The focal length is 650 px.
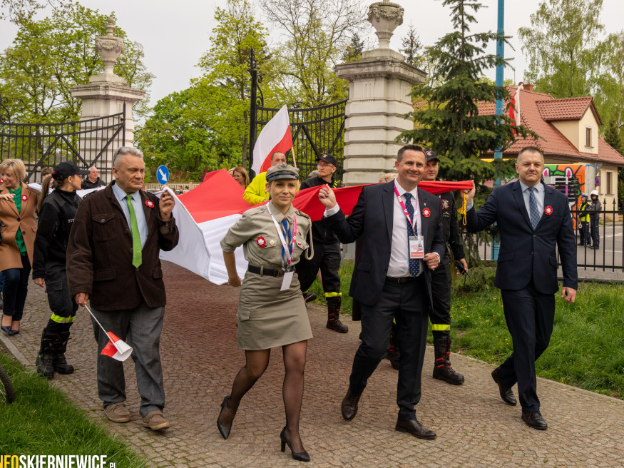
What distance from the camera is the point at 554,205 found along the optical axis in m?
5.38

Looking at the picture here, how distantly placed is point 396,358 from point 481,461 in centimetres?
246

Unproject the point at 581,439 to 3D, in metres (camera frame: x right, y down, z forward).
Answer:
(2.05, 1.56, 4.89)

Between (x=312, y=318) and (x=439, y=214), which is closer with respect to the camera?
(x=439, y=214)

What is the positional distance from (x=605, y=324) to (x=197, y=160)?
55959 millimetres

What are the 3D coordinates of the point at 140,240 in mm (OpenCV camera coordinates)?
(-1344, 47, 5080)

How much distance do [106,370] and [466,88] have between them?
699 centimetres

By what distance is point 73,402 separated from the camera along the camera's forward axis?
5.49 m

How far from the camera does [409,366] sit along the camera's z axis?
4964 mm

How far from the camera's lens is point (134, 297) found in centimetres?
501

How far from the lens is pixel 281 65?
3171 centimetres

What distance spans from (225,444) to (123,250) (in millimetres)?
1664

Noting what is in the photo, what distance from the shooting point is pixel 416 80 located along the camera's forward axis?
523 inches

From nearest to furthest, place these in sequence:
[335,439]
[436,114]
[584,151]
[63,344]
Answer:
[335,439], [63,344], [436,114], [584,151]

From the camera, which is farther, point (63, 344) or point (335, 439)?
point (63, 344)

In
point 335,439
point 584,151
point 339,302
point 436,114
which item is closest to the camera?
point 335,439

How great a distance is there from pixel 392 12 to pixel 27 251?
8463 mm

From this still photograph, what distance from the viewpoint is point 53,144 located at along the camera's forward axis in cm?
1646

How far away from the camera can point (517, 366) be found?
17.4ft

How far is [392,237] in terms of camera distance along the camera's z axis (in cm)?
504

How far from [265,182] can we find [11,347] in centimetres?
347

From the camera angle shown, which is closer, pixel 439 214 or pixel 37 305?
pixel 439 214

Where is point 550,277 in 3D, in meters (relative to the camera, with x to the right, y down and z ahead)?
(1.95, 0.35, 5.26)
